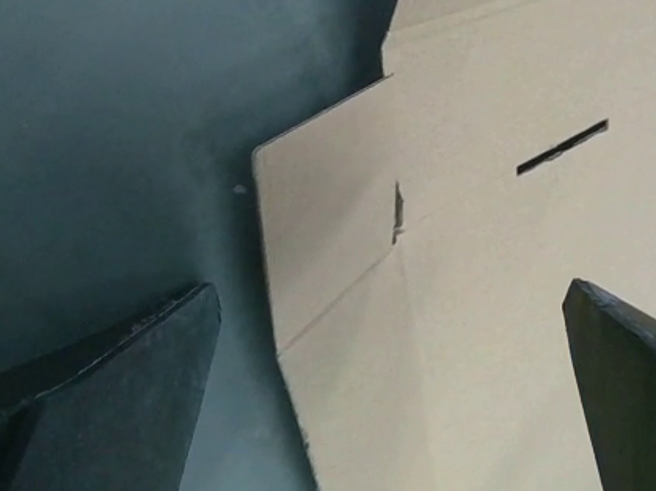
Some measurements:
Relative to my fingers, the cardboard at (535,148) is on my right.
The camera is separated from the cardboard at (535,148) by 0.23 m.
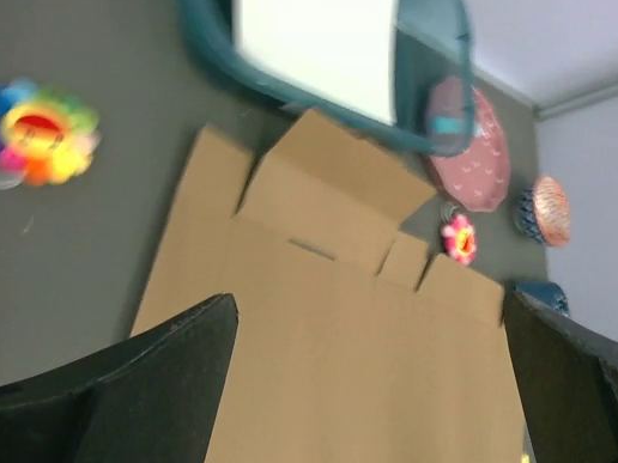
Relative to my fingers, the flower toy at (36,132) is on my left.
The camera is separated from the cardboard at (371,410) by 0.50 m.
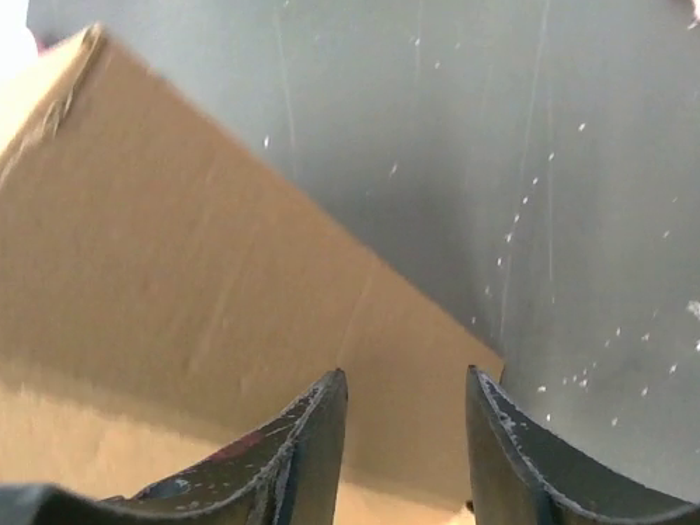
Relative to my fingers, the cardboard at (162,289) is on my left.
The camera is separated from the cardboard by 0.12 m.
